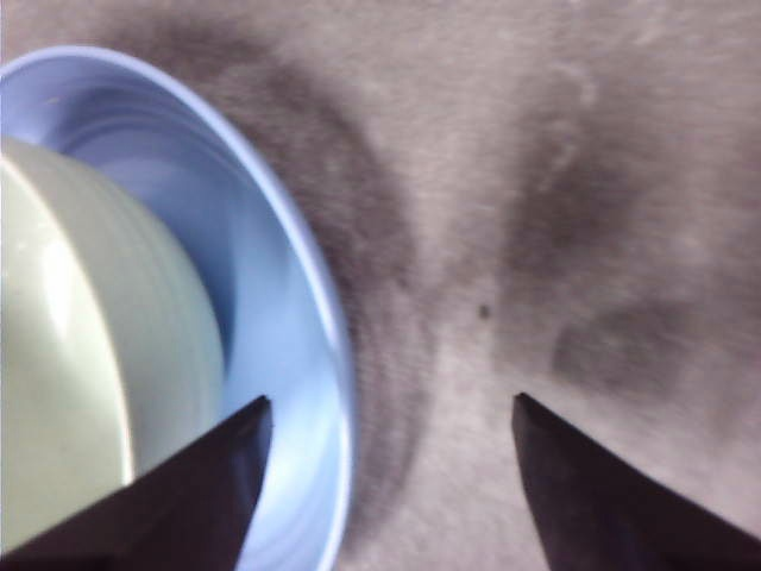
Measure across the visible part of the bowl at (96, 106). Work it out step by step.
Real span ≈ 15.7 cm
Opposite edges: (84, 47), (344, 528)
Span in the image = √((344 − 84)² + (528 − 47)²) = 547 px
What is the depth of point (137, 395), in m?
0.12
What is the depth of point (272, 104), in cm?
15.9
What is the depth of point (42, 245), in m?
0.18
